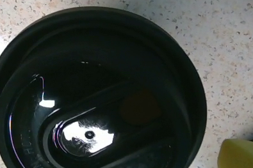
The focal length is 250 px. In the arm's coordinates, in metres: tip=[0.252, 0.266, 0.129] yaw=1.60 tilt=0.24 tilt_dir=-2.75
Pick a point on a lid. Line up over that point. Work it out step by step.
Lid: at (96, 107)
Going straight down, the gripper lands at: (93, 151)
Offset right in the image ≈ 0.002 m
Offset up in the image ≈ 0.019 m
Image right, in the arm's axes = (cos(yaw), sin(yaw)) = (cos(1.60), sin(1.60)) = (-0.029, 1.000)
Image up, in the arm's axes = (-sin(yaw), cos(yaw)) = (-1.000, -0.029)
Move = offset right × image right + offset up × image up = 0.002 × (-0.029, 1.000) + 0.019 × (-1.000, -0.029) = (-0.019, 0.001) m
Goal = tip + move = (0.252, 0.266) + (-0.019, 0.001) = (0.233, 0.267) m
Length of the move = √((-0.019)² + 0.001²) = 0.019 m
Lined up before the move (within 0.02 m)? 0.019 < 0.02, so yes
